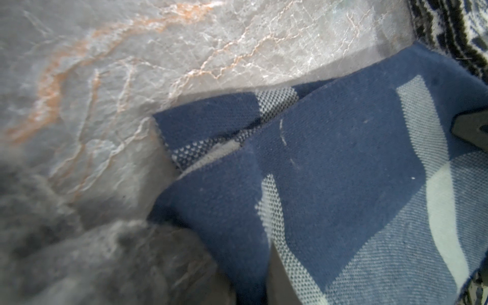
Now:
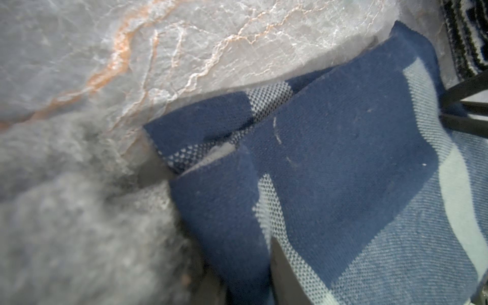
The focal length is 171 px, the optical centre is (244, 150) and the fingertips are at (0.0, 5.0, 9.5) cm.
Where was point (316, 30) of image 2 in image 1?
[289, 60]
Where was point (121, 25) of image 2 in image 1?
[49, 65]
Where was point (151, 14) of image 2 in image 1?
[90, 50]
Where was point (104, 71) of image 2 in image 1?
[24, 123]
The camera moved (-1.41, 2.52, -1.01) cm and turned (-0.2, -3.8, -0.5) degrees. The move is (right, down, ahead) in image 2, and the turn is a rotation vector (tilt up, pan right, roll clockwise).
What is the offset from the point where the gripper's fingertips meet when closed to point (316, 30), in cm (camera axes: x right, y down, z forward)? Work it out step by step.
Match in image 1: (289, 60)
Lens distortion: small, but non-square pixels can throw off triangulation
Depth: about 13.3 cm
Right of the camera: about 5.5 cm
Down from the camera: about -8.7 cm
From the fingertips = (right, down, depth) - fingertips = (5.5, -8.7, 13.3) - (0.0, 5.0, 9.5) = (5.5, -13.7, 3.8) cm
Is that point where the fingertips would close? no
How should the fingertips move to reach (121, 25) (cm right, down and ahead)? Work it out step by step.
Match in image 1: (49, 65)
Lens distortion: small
Without the rotation = (49, 65) rotated by (0.2, 3.8, 0.5) degrees = (74, 69)
Parallax in x = 74 - 121 = -47 px
Pixels from centre = 74 - 244 = -170 px
Depth = (focal length * move right - pixels from centre * move ahead) / parallax = (171 * (-1.41) - (-170) * (-1.01)) / (-47) = (-241.11 - 171.7) / (-47) = -412.81 / (-47) = 8.8 cm
Right of the camera: about -6.3 cm
Down from the camera: about -6.0 cm
From the fingertips = (right, down, depth) - fingertips = (-6.3, -6.0, 8.8) - (0.0, 5.0, 9.5) = (-6.3, -11.0, -0.7) cm
Is that point where the fingertips would close? no
